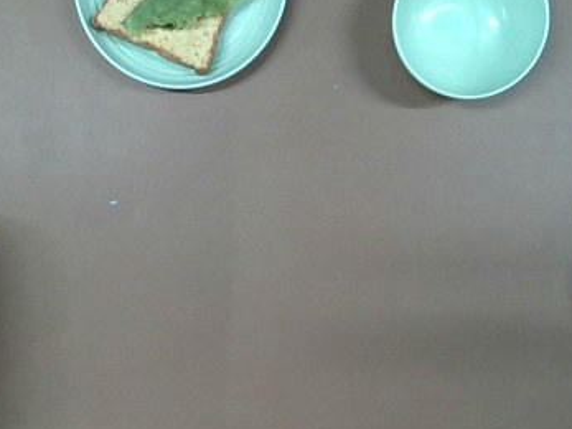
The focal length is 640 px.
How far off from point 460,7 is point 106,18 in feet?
1.076

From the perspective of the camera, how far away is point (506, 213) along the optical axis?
2.081ft

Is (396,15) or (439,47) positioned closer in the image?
(396,15)

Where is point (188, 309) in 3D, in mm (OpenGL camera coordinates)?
(-97, -94, -626)

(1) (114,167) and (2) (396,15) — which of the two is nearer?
(2) (396,15)

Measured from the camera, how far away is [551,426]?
0.648 m

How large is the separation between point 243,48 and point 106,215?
0.681 feet

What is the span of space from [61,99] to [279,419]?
1.256ft

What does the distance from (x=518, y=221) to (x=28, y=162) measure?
18.91 inches

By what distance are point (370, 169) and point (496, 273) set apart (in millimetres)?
160

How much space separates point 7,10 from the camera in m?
0.603

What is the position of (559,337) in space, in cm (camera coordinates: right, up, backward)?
(26.6, -12.0, -64.3)

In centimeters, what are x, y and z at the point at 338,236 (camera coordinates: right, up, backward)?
(5.0, -2.2, -62.9)

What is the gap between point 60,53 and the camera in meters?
0.607

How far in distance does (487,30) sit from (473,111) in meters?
0.074

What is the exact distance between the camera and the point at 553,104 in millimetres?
631

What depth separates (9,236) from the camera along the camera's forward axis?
61.5cm

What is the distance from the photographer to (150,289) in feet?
2.046

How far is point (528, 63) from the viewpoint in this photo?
58.8 cm

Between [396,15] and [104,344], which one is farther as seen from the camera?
[104,344]

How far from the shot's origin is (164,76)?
60.2cm
